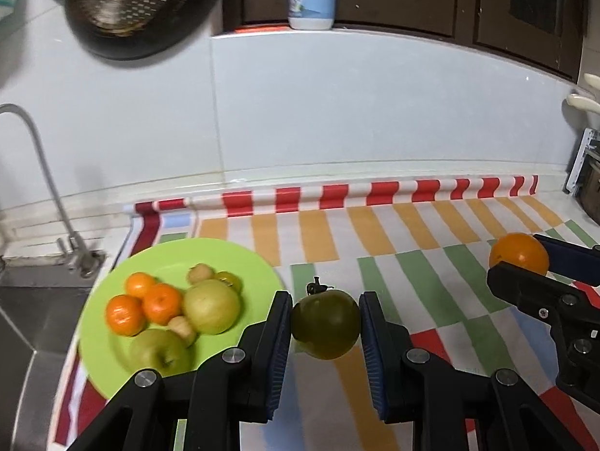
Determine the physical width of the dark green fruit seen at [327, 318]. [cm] 2.7 cm
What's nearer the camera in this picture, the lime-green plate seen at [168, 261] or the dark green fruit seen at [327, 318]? The dark green fruit
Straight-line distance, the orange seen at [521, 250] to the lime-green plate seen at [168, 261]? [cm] 34.2 cm
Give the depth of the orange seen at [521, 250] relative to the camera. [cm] 12.9 cm
